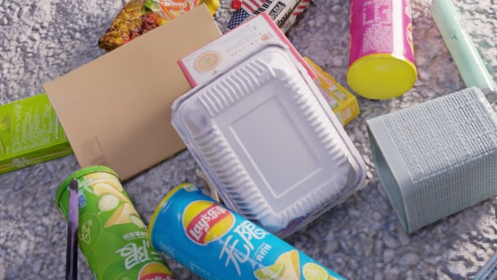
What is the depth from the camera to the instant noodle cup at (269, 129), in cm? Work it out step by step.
Edge pixels: (221, 72), (316, 218)
Actual span across the view ≈ 16.4 cm
Span in pixels = sqrt((316 - 221)^2 + (218 - 72)^2) = 174 px
Focal length ≈ 790 px
Depth = focal length * actual span / span in pixels = 790 * 16.4 / 174 = 74.5 cm
